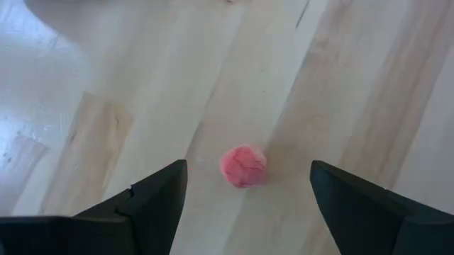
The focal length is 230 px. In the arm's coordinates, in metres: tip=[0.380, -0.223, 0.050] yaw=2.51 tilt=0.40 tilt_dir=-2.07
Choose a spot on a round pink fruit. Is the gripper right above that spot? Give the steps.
Round pink fruit: pixel (243, 165)
Going straight down, the gripper lands at: (248, 163)
Error right in the picture ≈ -0.003 m
Error up in the picture ≈ -0.001 m
Picture right, in the arm's axes = (cos(yaw), sin(yaw)) = (cos(2.51), sin(2.51)) = (-0.807, 0.590)
Picture up, in the arm's axes = (-sin(yaw), cos(yaw)) = (-0.590, -0.807)
Move = error right · picture right + error up · picture up = -0.003 · (-0.807, 0.590) + (-0.001) · (-0.590, -0.807) = (0.003, -0.001) m
Goal = tip + move = (0.380, -0.223) + (0.003, -0.001) = (0.383, -0.224) m
Length of the move = √(0.003² + (-0.001)²) = 0.003 m
Lined up (within 0.02 m)? 0.003 < 0.02, so yes
